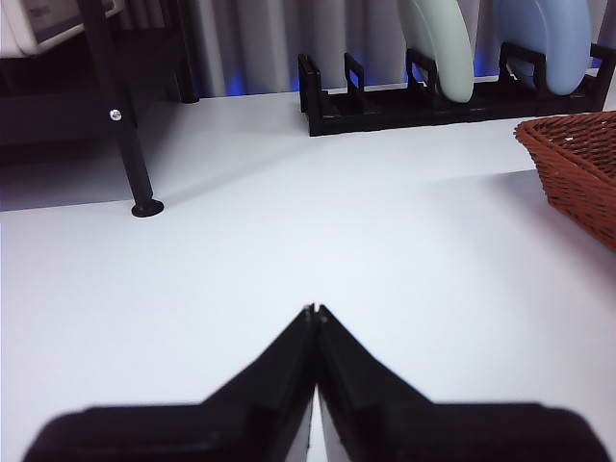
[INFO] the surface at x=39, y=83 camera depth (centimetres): 36.2
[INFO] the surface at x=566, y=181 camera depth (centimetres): 34.3
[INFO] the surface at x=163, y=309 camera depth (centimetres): 29.7
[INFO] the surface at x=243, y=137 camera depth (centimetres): 56.7
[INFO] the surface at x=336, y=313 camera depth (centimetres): 28.8
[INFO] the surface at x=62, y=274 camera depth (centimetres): 33.4
